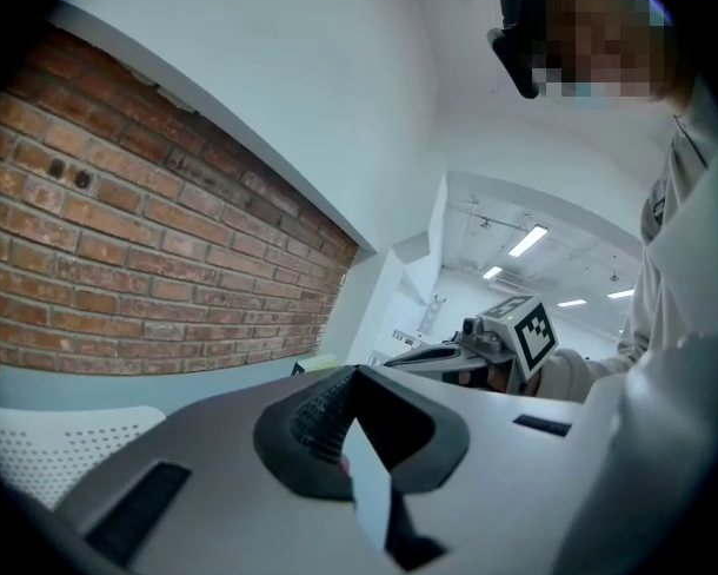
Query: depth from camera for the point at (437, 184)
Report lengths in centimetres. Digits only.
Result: 89.3
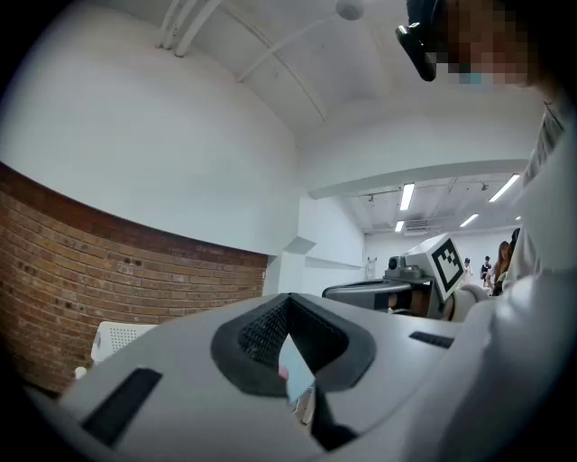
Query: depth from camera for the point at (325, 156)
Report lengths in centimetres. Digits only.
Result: 146.5
